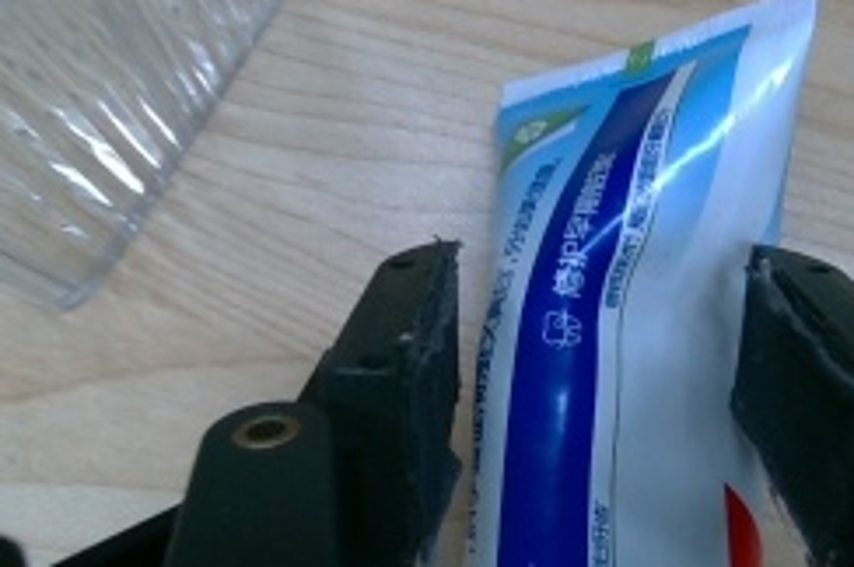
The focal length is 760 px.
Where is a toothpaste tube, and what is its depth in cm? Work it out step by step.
Location: (645, 134)
Edge pixels: (484, 329), (731, 350)
Span in pixels = sqrt((731 - 484)^2 + (350 - 329)^2) = 248 px
Physical span: about 3.1 cm
Depth = focal length * physical span / span in pixels = 760 * 3.1 / 248 = 9.5 cm
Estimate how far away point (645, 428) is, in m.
0.094
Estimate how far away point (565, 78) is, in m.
0.136
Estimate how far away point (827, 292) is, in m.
0.083
